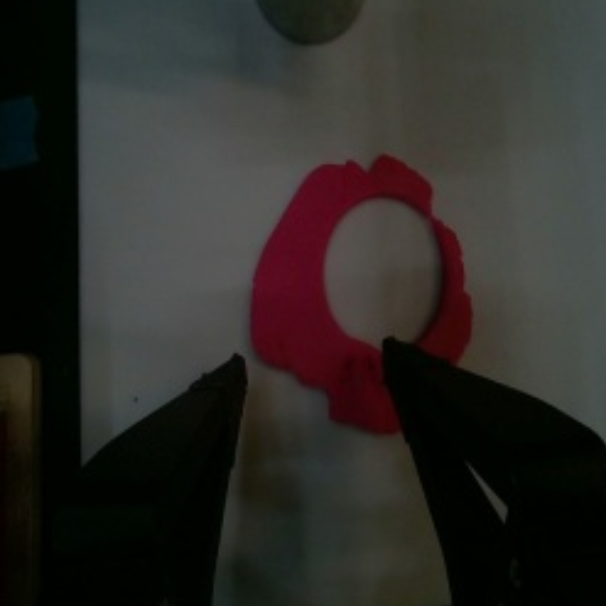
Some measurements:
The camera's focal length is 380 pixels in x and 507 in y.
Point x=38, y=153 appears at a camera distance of 0.175 meters.
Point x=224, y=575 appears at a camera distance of 0.164 meters.
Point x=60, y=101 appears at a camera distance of 0.178 meters.
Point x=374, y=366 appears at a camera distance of 0.173 meters.
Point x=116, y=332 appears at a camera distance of 0.170 meters.
